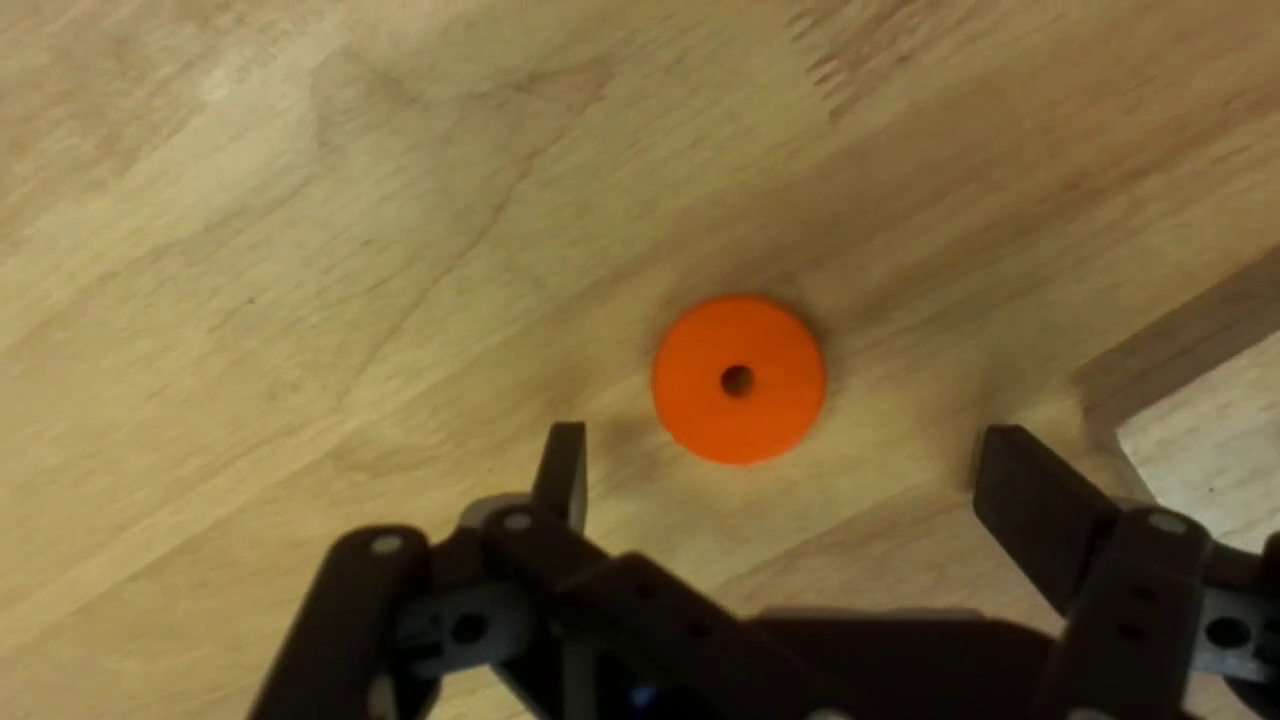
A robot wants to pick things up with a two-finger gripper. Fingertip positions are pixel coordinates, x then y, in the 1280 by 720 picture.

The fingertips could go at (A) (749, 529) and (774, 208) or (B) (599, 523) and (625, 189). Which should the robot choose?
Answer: A

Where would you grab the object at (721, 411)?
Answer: [[605, 397], [874, 352]]

